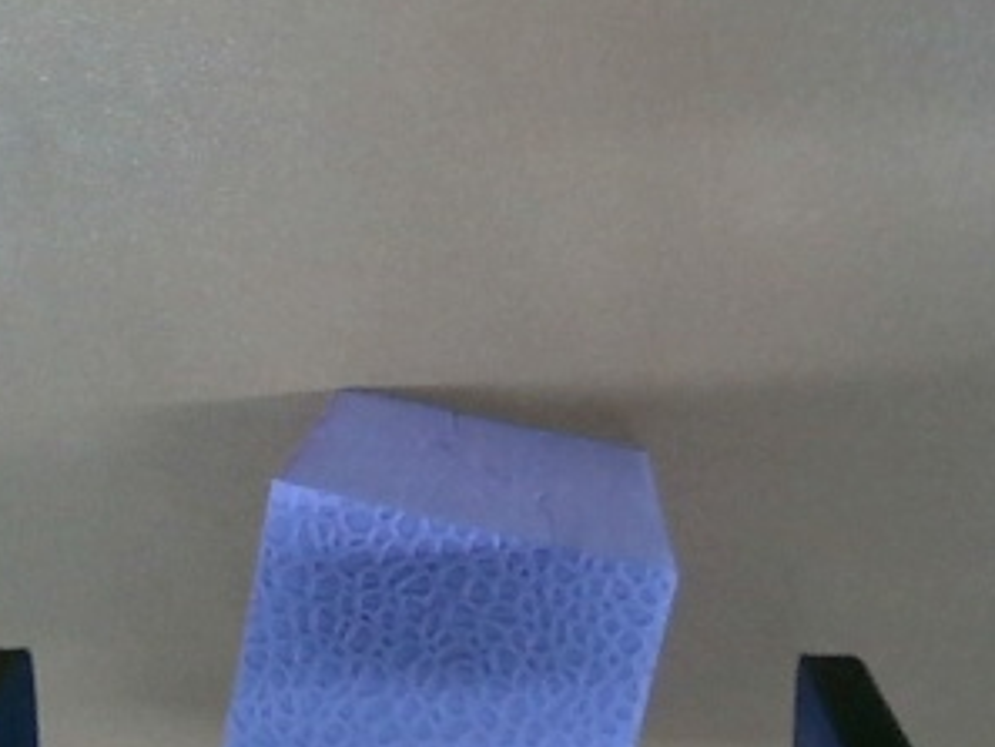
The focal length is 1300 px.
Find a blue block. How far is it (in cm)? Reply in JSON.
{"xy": [467, 577], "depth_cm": 18.9}
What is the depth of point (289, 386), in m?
0.25
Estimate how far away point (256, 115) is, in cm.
24.1
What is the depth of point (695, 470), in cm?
24.7
